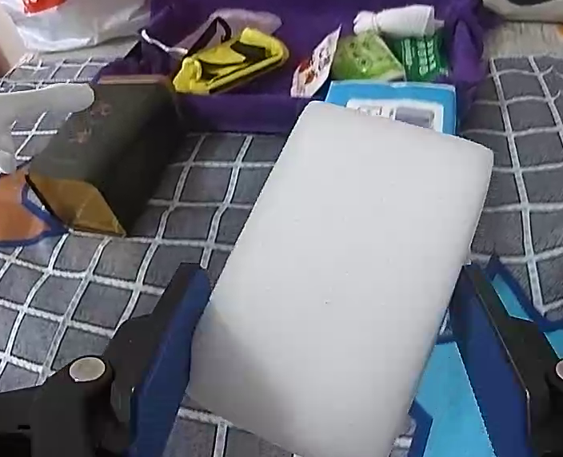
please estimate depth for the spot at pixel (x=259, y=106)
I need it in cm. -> 37.4 cm
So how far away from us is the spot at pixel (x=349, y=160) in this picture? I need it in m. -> 0.113 m
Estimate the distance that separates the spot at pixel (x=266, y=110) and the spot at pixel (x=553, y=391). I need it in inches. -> 13.0 in
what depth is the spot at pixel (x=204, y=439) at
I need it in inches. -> 9.9 in
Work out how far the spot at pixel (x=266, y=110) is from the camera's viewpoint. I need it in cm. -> 37.5 cm
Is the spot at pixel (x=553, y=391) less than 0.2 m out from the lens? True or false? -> true
